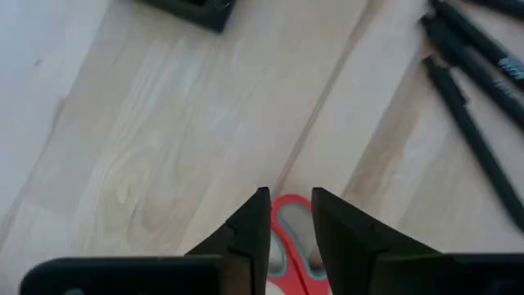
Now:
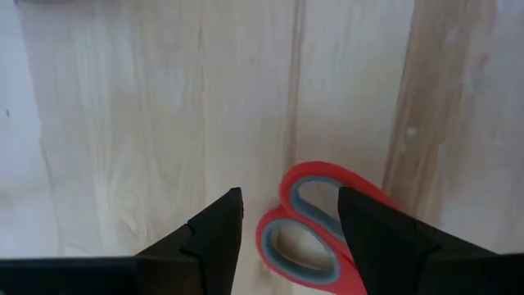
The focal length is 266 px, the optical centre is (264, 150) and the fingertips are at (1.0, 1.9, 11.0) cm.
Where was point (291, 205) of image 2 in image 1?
[277, 221]
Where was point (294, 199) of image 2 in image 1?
[279, 217]
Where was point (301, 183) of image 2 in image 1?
[285, 207]
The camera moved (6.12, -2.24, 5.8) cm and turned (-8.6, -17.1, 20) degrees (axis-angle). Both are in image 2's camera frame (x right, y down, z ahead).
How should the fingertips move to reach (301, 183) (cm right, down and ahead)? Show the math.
Same point in image 1: (285, 207)
Lens distortion: small
With the camera's turn undone = (285, 207) rotated by (8.6, 17.1, -20) degrees = (380, 144)
Shift in x = 380 − 301 = 79 px
Pixels from centre = 380 − 264 = 116 px
Depth = (focal length × move right − pixels from centre × move ahead) / shift = (266 × 6.12 − 116 × 5.8) / 79 = (1627.92 − 672.8) / 79 = 955.12 / 79 = 12.1 cm
Right of the camera = (x − centre x) × depth / focal length = (301 − 264) × 12.1 / 266 = 1.7 cm
Down from the camera = (y − centre y) × depth / focal length = (183 − 150) × 12.1 / 266 = 1.5 cm
Offset = (right, down, depth) − fingertips = (1.7, 1.5, 12.1) − (1.0, 1.9, 11.0) = (0.7, -0.4, 1.1) cm
Between the fingers? maybe
